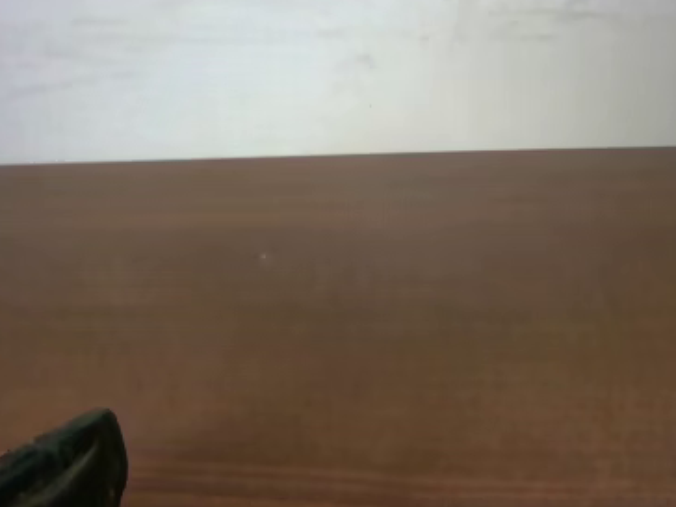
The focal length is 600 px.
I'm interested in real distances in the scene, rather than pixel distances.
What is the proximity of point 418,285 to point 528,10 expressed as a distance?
0.291 metres

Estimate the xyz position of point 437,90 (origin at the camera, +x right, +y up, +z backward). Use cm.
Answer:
(9.9, 16.1, -58.3)

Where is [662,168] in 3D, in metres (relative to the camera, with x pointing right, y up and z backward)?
(0.307, 0.081, -0.533)

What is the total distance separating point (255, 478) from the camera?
304mm

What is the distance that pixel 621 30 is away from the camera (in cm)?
52.1

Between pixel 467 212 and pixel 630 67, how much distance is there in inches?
8.80

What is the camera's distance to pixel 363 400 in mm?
338

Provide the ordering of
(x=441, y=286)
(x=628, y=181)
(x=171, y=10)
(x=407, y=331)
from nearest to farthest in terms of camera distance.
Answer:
(x=407, y=331) < (x=441, y=286) < (x=628, y=181) < (x=171, y=10)

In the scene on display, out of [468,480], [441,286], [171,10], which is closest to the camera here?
[468,480]

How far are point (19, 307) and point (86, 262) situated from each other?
0.060 meters

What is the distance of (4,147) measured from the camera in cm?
70.4

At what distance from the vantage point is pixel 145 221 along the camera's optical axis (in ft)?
1.830

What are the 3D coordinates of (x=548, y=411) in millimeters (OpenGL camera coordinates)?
(112, -84, -311)

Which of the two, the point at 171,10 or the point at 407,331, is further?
the point at 171,10

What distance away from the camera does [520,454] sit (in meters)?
0.291

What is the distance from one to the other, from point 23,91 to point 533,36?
519 millimetres

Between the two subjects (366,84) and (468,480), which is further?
(366,84)

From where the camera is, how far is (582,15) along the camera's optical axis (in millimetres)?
521

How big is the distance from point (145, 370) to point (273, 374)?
0.261 feet

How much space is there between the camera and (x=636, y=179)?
20.36 inches

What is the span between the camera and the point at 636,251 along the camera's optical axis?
1.390 ft

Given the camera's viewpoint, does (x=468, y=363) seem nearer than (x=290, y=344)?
Yes

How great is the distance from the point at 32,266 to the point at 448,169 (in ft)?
1.196
